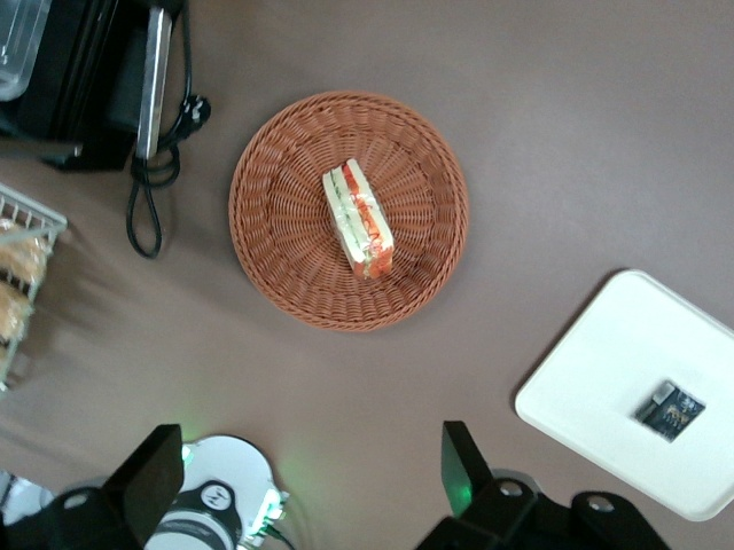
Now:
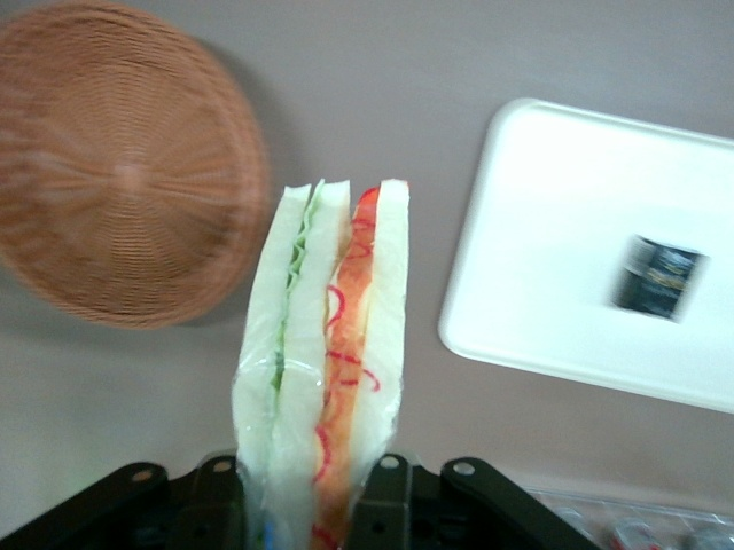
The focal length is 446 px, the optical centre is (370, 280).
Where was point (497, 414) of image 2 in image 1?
[526, 466]
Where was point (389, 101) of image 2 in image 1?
[550, 236]
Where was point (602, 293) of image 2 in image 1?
[630, 408]
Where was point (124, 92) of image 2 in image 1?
[377, 161]
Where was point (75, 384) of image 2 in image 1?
[217, 343]
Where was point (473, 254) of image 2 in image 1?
[559, 353]
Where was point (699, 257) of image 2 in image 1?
[703, 408]
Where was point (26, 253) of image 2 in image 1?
[255, 245]
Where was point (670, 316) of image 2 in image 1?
[668, 438]
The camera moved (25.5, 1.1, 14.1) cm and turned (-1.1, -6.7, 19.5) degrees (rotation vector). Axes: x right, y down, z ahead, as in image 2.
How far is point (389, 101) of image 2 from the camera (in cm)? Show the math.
In image 1: (550, 236)
Lens distortion: small
Corrected for the turn = (550, 236) rotated by (1.1, 6.7, -19.5) degrees = (585, 155)
Disparity in x = 585 − 389 = 196 px
Pixels from centre = 585 − 370 = 215 px
Depth = (focal length × move right − pixels from centre × move ahead) ÷ disparity = (446 × 25.5 − 215 × 14.1) ÷ 196 = (11373 − 3031.5) ÷ 196 = 8341.5 ÷ 196 = 42.6 cm
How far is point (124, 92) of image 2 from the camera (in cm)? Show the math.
In image 1: (377, 161)
Lens distortion: small
Corrected for the turn = (377, 161) rotated by (1.1, 6.7, -19.5) degrees = (387, 147)
Disparity in x = 387 − 124 = 263 px
Pixels from centre = 387 − 370 = 17 px
Depth = (focal length × move right − pixels from centre × move ahead) ÷ disparity = (446 × 25.5 − 17 × 14.1) ÷ 263 = (11373 − 239.7) ÷ 263 = 11133.3 ÷ 263 = 42.3 cm
